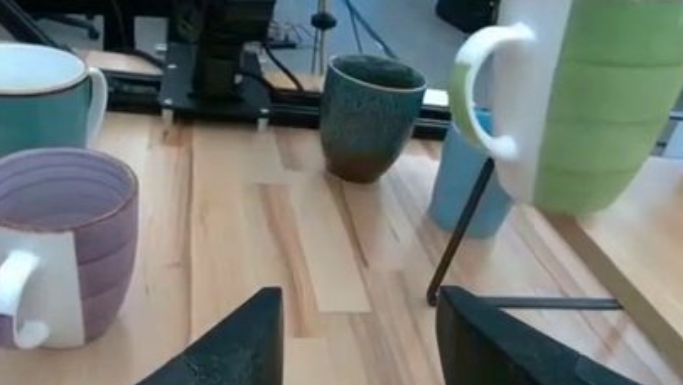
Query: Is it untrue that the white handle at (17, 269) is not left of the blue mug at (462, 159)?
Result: Yes
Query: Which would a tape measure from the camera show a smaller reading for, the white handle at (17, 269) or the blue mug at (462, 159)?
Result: The white handle
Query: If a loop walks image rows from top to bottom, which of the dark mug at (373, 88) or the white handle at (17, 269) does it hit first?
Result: The dark mug
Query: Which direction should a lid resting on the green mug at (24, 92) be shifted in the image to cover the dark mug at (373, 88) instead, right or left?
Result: Right
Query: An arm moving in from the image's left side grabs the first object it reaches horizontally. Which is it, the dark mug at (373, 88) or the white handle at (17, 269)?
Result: The white handle
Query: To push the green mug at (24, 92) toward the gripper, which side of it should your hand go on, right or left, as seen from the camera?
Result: Left
